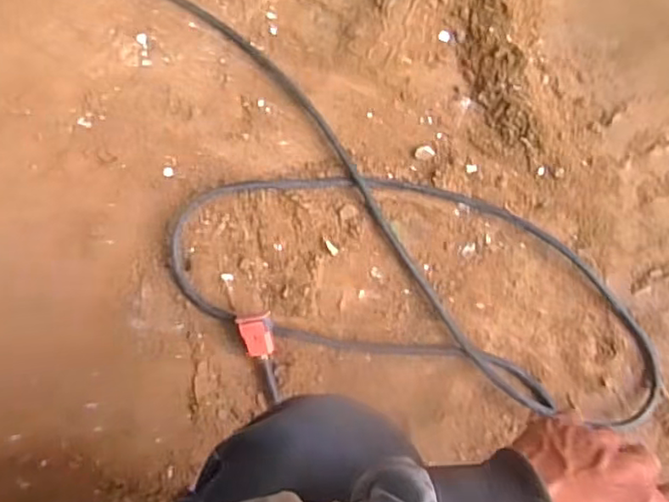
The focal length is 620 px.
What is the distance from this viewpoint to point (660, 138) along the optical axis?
2.453 ft

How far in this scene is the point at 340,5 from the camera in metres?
0.784

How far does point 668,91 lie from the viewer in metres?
0.752

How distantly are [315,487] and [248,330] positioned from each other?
36.3cm

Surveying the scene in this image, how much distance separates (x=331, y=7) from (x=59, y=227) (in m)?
0.430

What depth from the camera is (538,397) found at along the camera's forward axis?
70.1cm

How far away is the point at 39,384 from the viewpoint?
73.5 centimetres

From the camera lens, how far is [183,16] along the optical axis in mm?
806

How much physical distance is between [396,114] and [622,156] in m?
0.280

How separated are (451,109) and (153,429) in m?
0.506

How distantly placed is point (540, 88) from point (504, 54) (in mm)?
63

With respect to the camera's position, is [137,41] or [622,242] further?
[137,41]

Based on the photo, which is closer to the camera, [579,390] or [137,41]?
[579,390]

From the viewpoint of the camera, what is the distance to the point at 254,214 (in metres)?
0.743

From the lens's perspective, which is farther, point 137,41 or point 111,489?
point 137,41

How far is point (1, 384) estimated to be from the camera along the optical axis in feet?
2.426

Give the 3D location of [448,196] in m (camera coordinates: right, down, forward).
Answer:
(0.135, -0.064, 0.732)

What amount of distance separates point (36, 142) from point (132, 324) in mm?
268

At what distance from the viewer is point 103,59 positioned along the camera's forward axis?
31.72 inches

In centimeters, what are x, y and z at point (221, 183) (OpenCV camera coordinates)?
(-13.5, -8.2, 75.6)

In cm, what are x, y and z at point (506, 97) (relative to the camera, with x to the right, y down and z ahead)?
(20.5, -18.3, 73.0)
